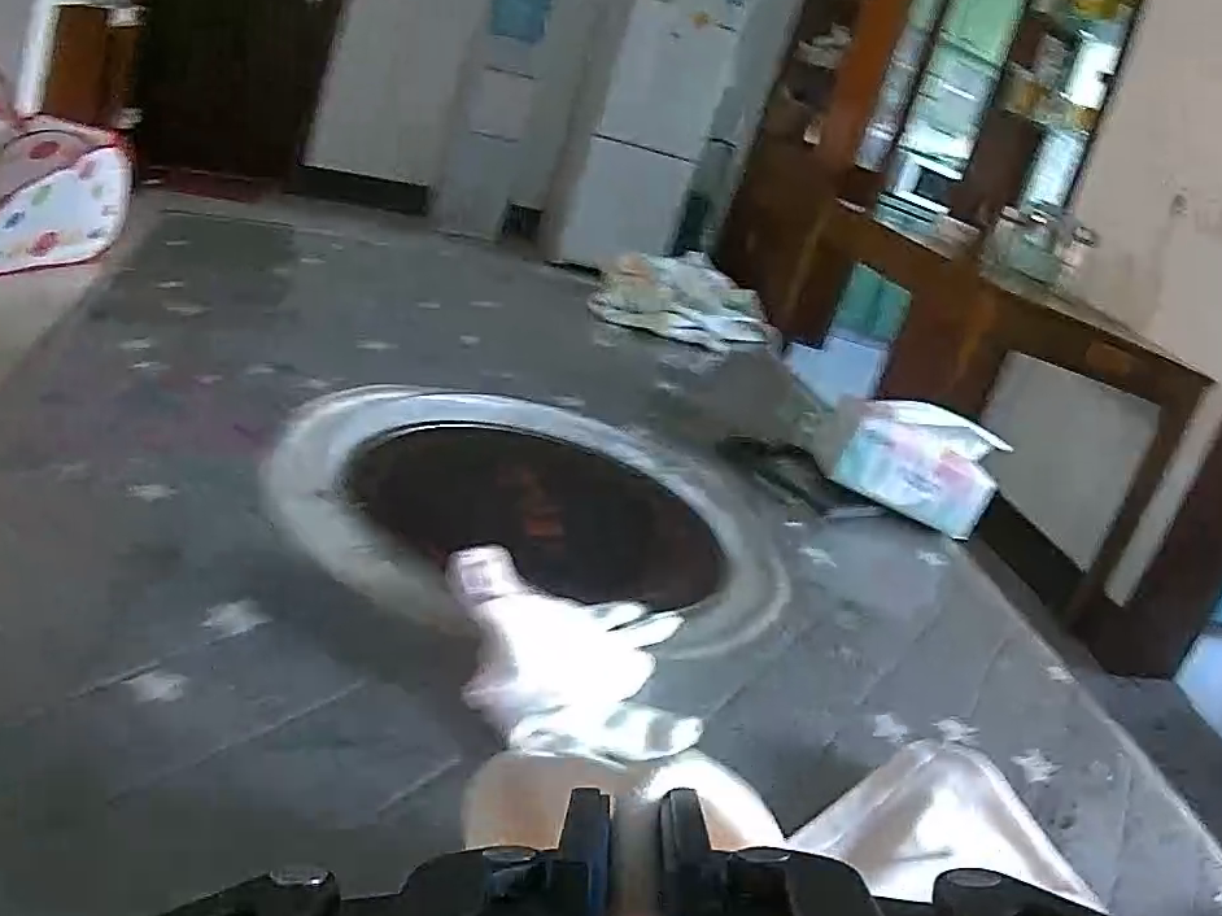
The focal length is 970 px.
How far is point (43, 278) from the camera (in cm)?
234.6
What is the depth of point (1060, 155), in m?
2.82
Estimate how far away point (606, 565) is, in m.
0.54
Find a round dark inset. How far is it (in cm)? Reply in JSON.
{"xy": [594, 530], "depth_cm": 57.3}
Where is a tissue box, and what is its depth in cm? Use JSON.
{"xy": [903, 454], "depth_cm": 69.6}
